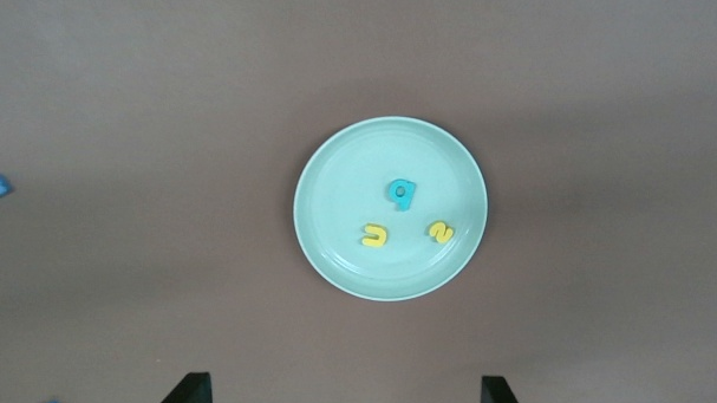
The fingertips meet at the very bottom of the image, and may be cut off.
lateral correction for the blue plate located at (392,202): Right
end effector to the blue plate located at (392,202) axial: 330 mm
